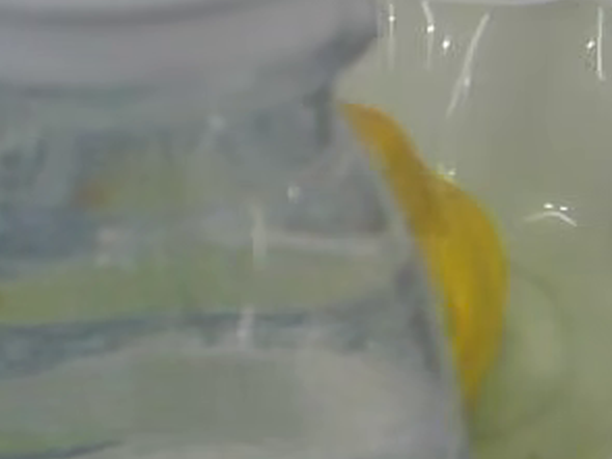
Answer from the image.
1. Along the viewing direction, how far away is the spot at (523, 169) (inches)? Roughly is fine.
About 13 inches
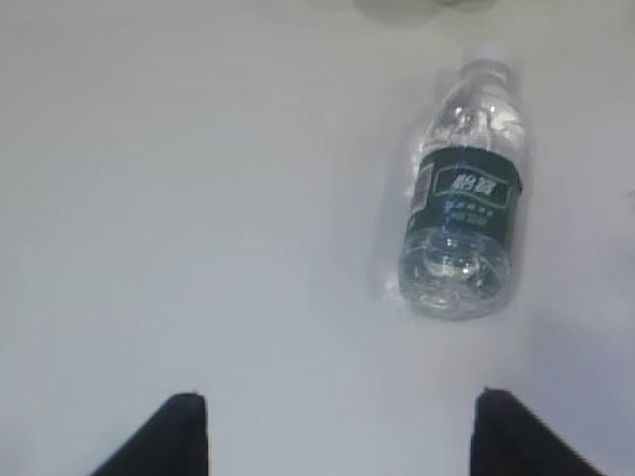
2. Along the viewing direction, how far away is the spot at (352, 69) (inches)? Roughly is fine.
About 21 inches
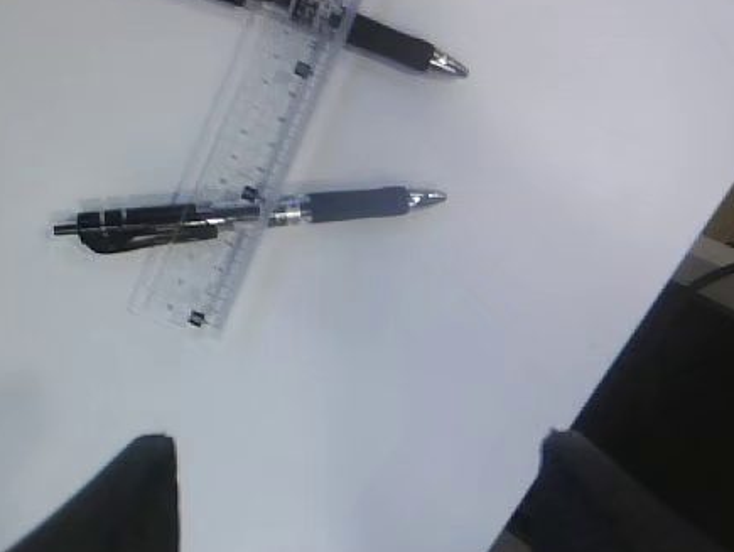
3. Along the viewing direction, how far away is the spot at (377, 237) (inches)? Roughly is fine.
About 13 inches
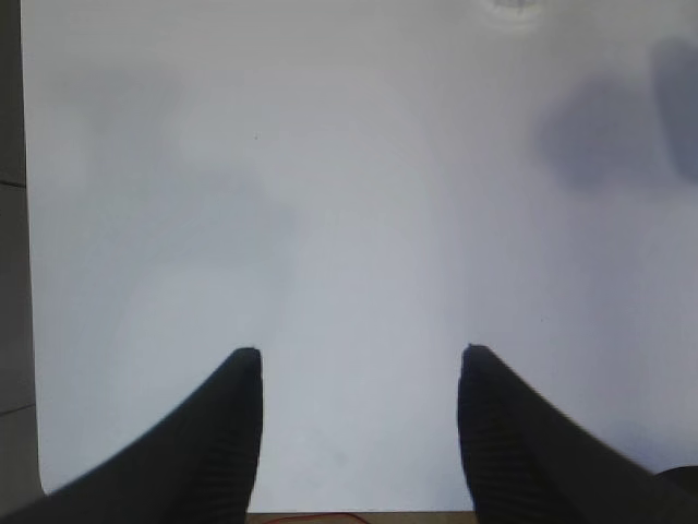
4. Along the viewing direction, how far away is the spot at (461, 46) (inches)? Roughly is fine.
About 15 inches
